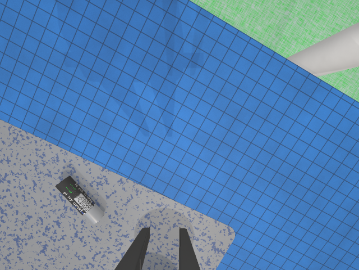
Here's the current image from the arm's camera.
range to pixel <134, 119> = 20.4 cm
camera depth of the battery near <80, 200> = 20.1 cm
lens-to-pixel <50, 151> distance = 21.0 cm
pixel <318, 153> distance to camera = 20.8 cm
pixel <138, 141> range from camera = 20.8 cm
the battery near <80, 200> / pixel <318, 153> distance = 29.5 cm
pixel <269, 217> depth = 22.1 cm
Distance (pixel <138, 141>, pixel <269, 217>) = 19.6 cm
